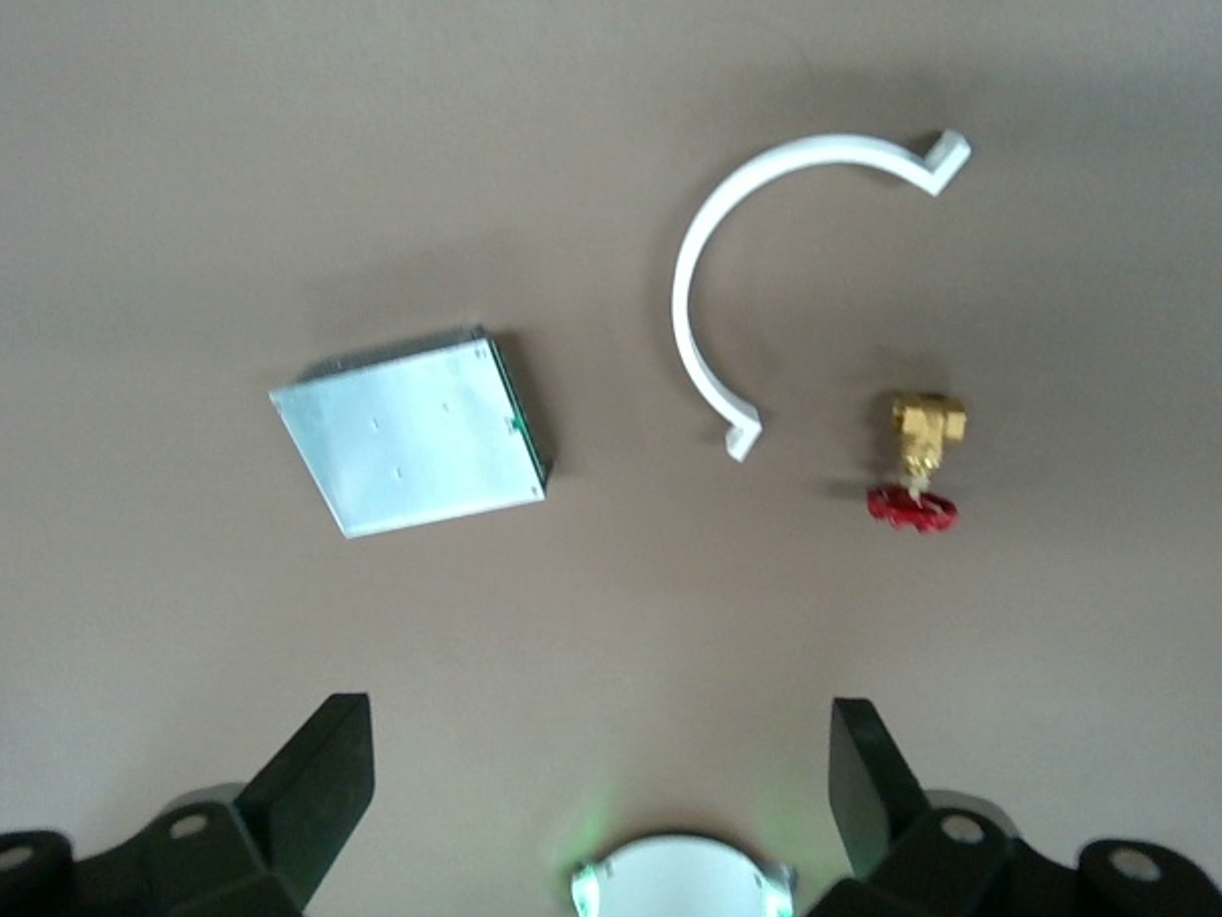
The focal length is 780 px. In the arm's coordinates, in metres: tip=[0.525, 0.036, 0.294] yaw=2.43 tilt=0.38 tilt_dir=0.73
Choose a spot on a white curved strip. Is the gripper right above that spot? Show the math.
White curved strip: at (935, 169)
Spot straight below the gripper: (655, 314)
Error right in the picture ≈ 0.135 m
Error up in the picture ≈ 0.079 m
Picture right, in the arm's axes = (cos(yaw), sin(yaw)) = (cos(2.43), sin(2.43)) = (-0.757, 0.653)
Picture up, in the arm's axes = (-sin(yaw), cos(yaw)) = (-0.653, -0.757)
Move = error right × picture right + error up × picture up = 0.135 × (-0.757, 0.653) + 0.079 × (-0.653, -0.757) = (-0.154, 0.028) m
New position = tip + move = (0.525, 0.036) + (-0.154, 0.028) = (0.371, 0.064) m
Length of the move = √((-0.154)² + 0.028²) = 0.157 m
Lined up (within 0.02 m)? 0.157 ≥ 0.02, so no
